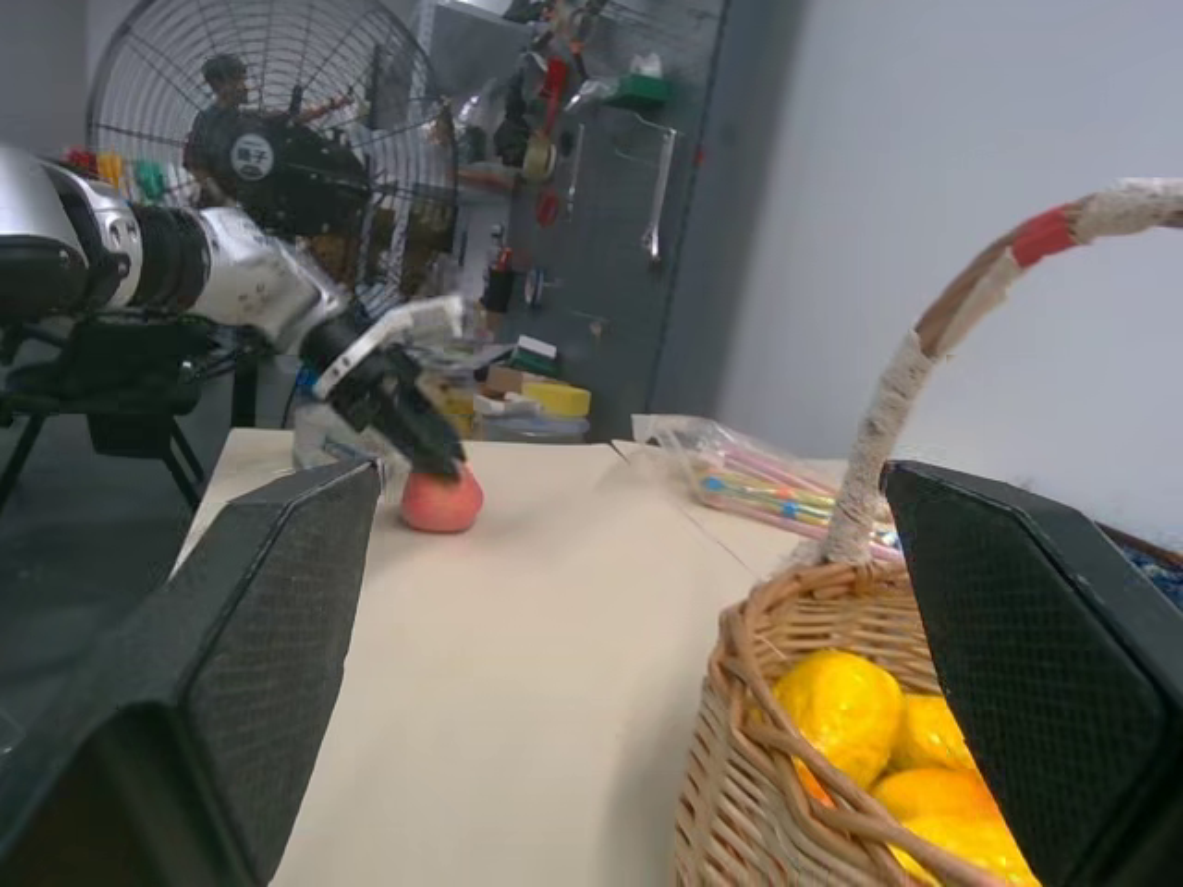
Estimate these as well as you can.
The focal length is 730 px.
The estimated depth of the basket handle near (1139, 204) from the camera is 20 centimetres.
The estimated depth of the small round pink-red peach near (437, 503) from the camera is 49 centimetres.
